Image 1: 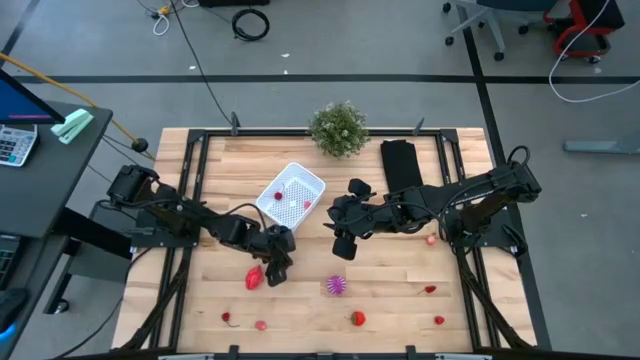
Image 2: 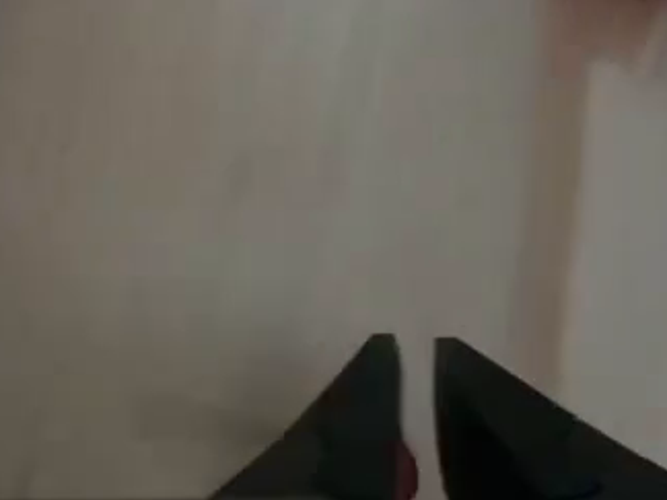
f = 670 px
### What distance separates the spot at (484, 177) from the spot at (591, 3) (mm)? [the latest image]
59

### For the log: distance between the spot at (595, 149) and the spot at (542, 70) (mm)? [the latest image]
23

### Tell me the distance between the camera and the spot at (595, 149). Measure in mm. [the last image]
163

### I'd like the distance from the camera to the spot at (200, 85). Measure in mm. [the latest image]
142

